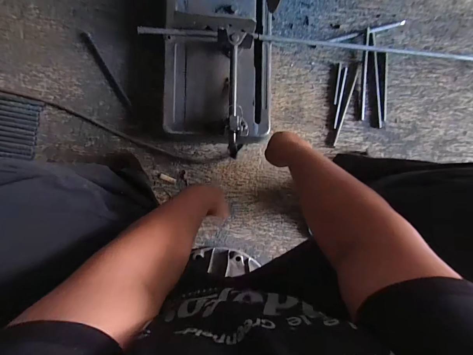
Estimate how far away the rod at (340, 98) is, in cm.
72.8
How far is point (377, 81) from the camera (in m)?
0.729
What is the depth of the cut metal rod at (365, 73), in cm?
72.9
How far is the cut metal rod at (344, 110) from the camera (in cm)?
72.8
